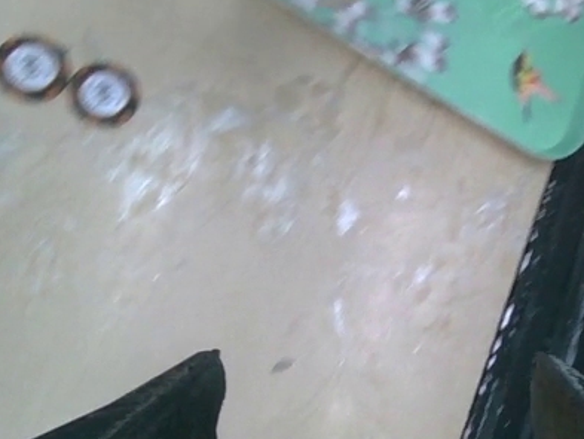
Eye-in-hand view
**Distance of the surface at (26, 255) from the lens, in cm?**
About 40.0 cm.

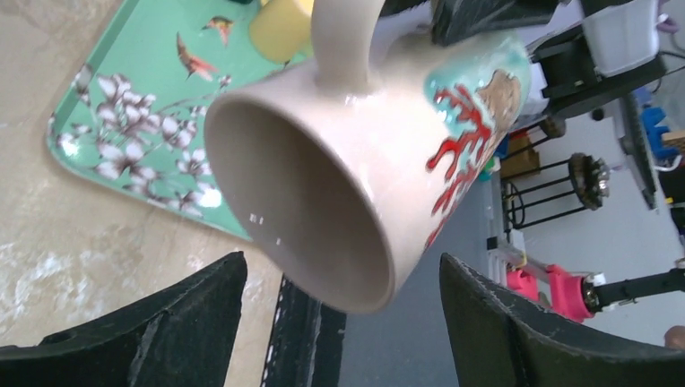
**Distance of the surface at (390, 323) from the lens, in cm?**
About 60.7 cm.

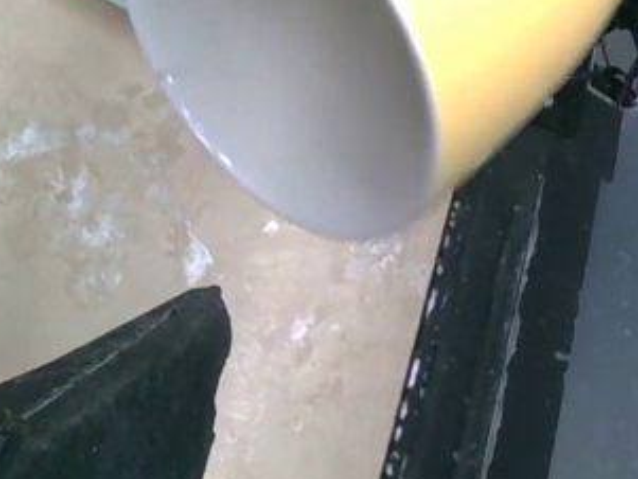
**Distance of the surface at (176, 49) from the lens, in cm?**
About 19.3 cm.

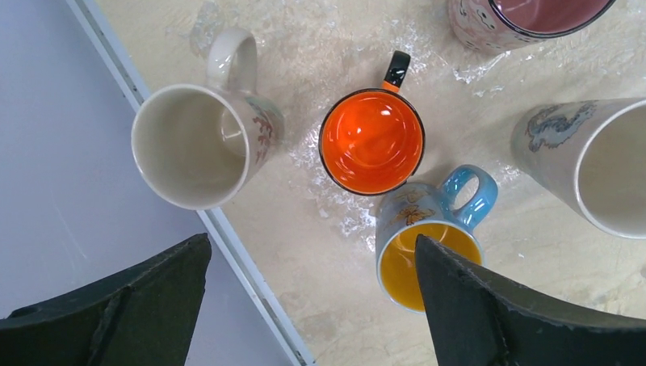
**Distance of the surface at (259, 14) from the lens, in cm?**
About 35.4 cm.

